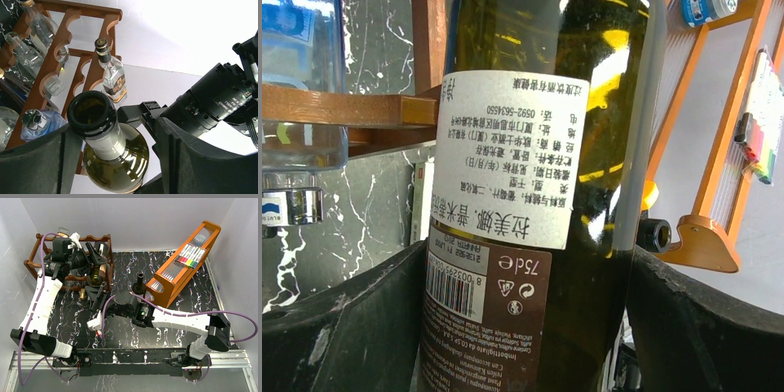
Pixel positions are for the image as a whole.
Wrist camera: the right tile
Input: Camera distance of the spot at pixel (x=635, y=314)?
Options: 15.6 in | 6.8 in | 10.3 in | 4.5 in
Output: 4.5 in
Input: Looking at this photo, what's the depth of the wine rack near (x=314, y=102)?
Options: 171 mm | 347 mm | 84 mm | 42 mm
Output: 171 mm
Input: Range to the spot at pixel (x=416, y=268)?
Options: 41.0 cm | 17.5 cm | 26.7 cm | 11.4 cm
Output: 11.4 cm
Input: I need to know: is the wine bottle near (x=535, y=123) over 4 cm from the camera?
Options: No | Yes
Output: Yes
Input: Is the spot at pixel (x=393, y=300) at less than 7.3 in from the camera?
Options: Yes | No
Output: Yes
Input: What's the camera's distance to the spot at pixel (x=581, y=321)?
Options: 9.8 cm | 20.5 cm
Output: 9.8 cm
